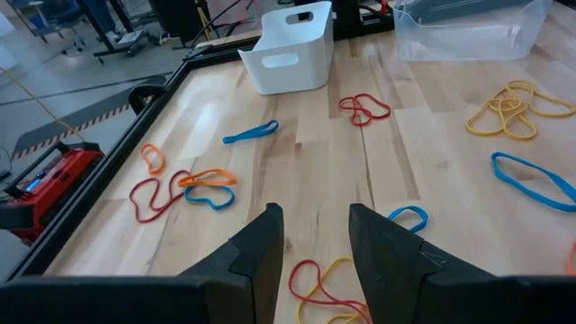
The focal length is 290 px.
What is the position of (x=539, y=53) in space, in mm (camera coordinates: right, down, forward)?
(350, -157, 406)

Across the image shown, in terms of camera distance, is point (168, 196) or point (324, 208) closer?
point (324, 208)

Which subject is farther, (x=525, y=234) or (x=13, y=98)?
(x=13, y=98)

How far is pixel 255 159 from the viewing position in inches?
14.89

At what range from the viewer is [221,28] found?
145.92 inches

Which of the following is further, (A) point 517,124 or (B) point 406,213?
(A) point 517,124

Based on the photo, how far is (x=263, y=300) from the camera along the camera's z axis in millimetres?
69

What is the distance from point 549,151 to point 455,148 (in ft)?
0.265

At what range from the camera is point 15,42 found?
459.6 centimetres

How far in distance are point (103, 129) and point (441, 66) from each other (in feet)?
9.134

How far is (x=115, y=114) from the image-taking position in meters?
2.670

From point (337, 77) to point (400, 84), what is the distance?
10.6 cm

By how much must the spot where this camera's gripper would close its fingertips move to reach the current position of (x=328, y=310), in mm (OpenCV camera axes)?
(19, 93, 113)

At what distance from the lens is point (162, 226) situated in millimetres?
331

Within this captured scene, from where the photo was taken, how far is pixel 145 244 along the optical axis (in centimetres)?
31.6

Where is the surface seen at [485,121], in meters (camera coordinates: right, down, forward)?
(0.224, -0.049, 0.333)

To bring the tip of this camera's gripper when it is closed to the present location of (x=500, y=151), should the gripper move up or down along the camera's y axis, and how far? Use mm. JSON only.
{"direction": "up", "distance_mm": 33}

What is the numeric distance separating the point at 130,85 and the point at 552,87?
3529 mm

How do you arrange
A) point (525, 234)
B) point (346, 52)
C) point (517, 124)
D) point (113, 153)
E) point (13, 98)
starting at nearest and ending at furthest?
point (525, 234) → point (517, 124) → point (113, 153) → point (346, 52) → point (13, 98)

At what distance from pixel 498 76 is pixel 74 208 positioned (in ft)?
1.905

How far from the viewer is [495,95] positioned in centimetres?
36.1

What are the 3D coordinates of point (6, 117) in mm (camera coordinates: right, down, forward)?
(-3182, -532, 3239)

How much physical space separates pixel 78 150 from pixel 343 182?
166.1 cm

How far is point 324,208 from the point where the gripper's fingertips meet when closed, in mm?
190

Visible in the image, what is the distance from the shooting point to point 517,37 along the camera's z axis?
0.396 meters

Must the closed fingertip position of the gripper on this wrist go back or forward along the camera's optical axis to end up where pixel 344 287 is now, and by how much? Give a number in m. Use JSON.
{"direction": "forward", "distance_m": 0.124}

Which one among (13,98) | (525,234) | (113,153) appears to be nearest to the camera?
(525,234)
